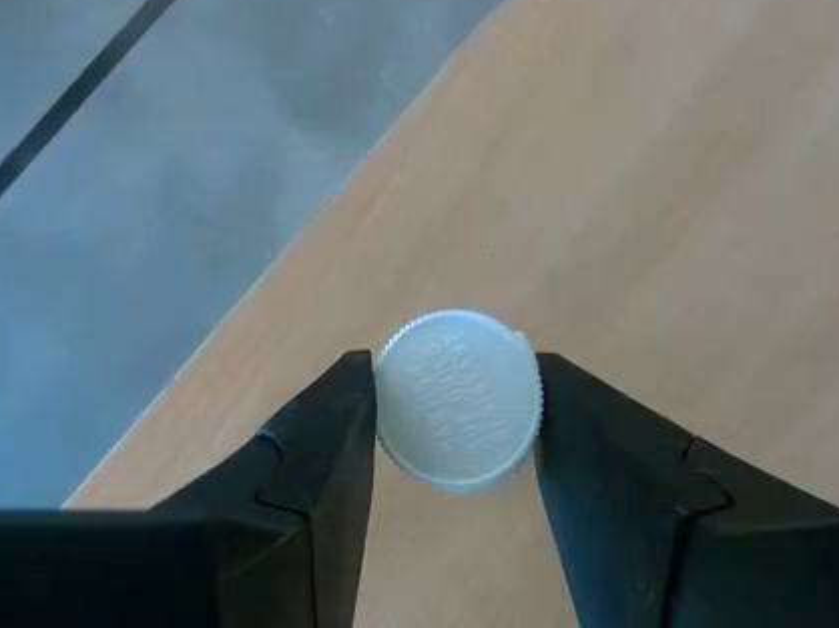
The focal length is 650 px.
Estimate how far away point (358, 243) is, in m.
0.171
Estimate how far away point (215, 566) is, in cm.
3.5
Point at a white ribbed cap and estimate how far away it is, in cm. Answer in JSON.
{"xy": [460, 384], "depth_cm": 9.5}
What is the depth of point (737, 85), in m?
0.158
